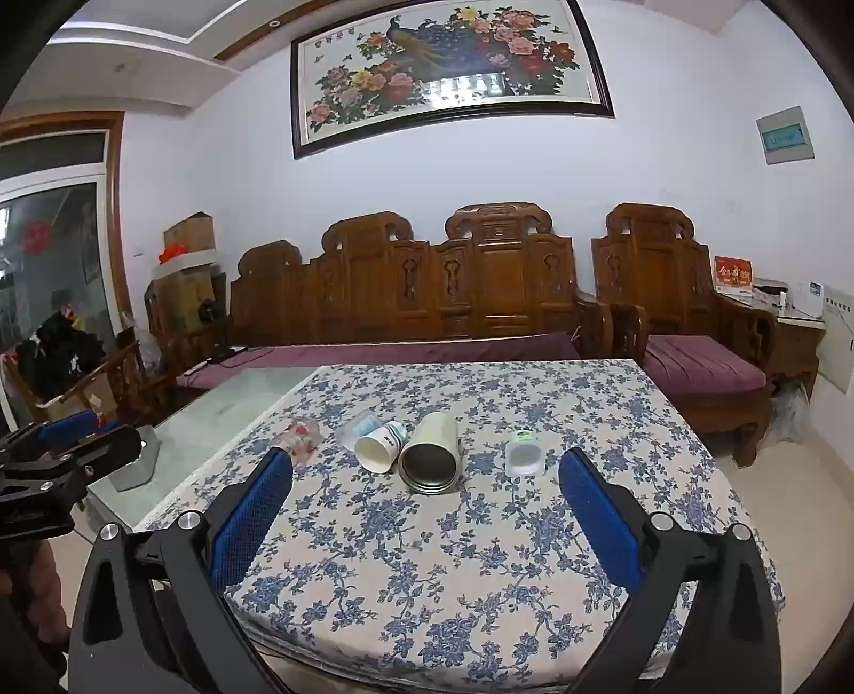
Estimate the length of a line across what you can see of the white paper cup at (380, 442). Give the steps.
Real size ≈ 6.1 cm
Opposite edges: (374, 431), (392, 464)
Apparent size = √((392 - 374)² + (464 - 431)²) = 38 px
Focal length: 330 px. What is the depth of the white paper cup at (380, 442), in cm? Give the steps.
Distance from the camera = focal length × real size / apparent size = 330 × 6.1 / 38 = 53.0 cm
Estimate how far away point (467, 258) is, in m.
1.553
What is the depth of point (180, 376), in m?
1.513
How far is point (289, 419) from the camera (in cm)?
73.5
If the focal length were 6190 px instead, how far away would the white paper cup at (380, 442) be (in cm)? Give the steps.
Distance from the camera = focal length × real size / apparent size = 6190 × 6.1 / 38 = 993.7 cm
